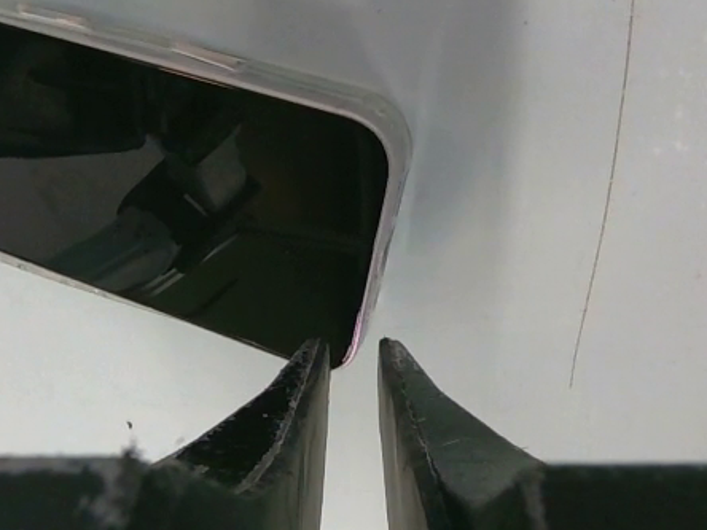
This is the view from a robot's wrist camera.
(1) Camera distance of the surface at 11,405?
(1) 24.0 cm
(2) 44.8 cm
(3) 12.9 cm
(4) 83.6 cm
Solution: (1) 24.0 cm
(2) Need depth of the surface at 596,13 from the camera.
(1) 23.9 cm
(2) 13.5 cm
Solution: (2) 13.5 cm
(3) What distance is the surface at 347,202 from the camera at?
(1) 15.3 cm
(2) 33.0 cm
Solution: (1) 15.3 cm
